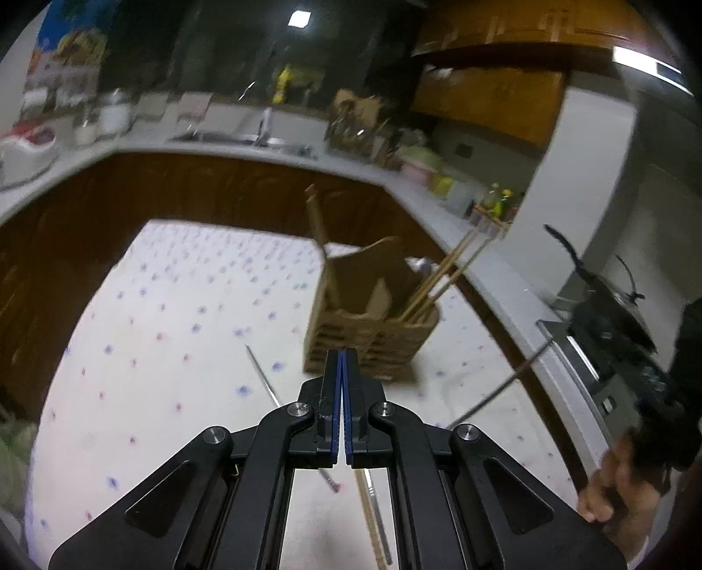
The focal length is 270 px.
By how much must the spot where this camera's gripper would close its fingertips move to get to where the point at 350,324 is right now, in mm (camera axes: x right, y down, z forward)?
(14, 5, 171)

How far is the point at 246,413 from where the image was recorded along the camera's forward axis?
277 millimetres

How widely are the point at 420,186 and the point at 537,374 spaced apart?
4.466ft

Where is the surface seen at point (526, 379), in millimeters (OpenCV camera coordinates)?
(404, 197, 454)

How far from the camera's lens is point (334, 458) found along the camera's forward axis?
62mm

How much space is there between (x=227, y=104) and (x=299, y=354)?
1686 millimetres

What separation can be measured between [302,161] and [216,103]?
2.732 feet

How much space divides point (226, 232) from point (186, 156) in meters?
0.804

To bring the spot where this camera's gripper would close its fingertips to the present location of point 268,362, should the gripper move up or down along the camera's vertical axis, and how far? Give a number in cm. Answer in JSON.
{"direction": "down", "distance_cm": 6.5}

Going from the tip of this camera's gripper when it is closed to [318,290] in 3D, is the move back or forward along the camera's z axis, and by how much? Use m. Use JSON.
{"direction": "forward", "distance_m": 0.184}

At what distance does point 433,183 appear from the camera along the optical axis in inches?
56.90

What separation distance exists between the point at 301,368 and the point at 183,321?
0.615 ft

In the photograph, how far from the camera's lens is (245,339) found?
1.194 ft

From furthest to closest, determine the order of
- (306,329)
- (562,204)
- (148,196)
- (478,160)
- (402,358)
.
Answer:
1. (478,160)
2. (148,196)
3. (562,204)
4. (306,329)
5. (402,358)

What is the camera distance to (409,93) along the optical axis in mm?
1563

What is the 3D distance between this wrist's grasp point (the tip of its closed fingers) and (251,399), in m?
0.218

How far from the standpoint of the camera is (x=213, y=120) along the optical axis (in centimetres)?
134.8

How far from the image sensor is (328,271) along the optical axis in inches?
10.75

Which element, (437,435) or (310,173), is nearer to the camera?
(437,435)

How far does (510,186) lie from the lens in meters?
1.110

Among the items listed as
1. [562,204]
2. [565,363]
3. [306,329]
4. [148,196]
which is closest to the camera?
[306,329]

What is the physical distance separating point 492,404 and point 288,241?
0.544 metres

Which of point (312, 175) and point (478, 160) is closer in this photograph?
point (312, 175)

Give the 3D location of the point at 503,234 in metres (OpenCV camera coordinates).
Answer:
(0.673, -0.220, 0.944)

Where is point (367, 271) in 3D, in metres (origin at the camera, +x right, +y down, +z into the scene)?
(0.037, -0.021, 0.334)

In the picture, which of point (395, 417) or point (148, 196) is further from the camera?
point (148, 196)

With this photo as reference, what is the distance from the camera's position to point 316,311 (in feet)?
1.027
